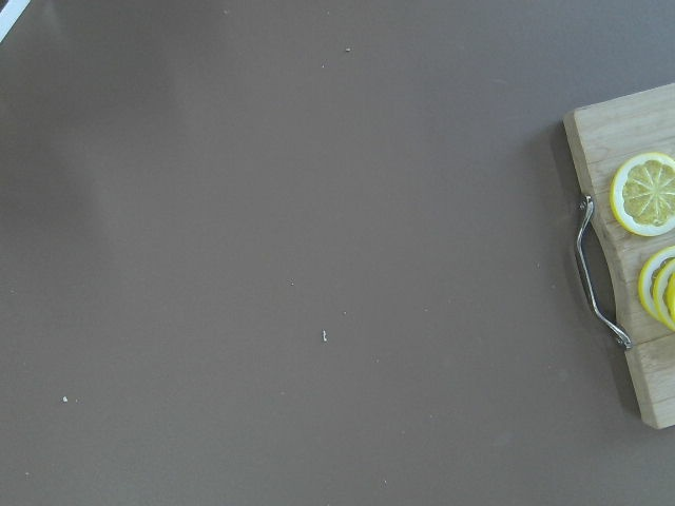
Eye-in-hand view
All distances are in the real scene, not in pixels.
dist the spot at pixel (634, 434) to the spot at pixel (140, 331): 369 millimetres
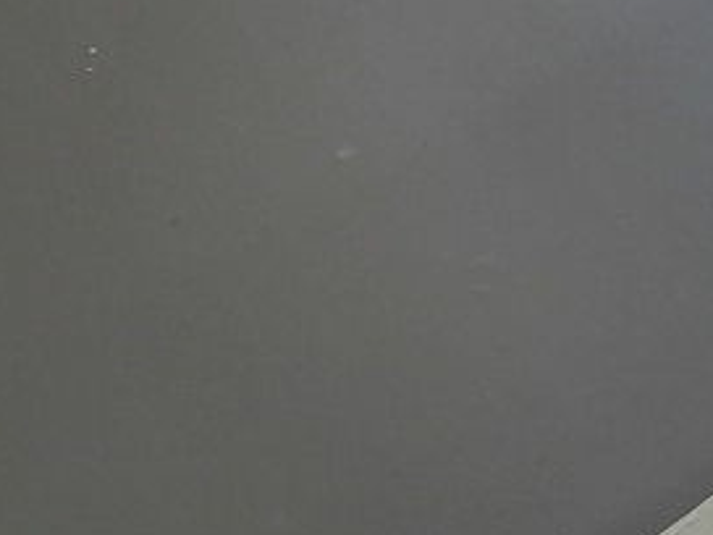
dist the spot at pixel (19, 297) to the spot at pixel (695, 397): 216 millimetres
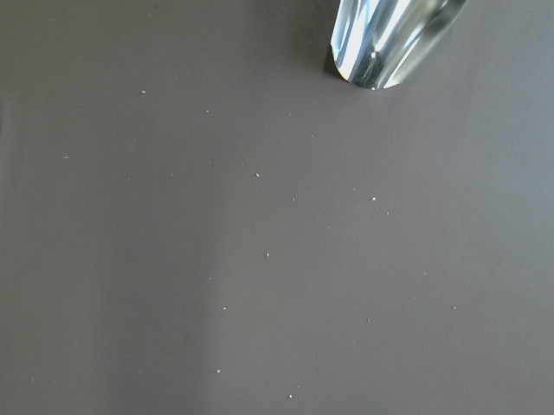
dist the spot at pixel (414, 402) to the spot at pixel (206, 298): 208 millimetres
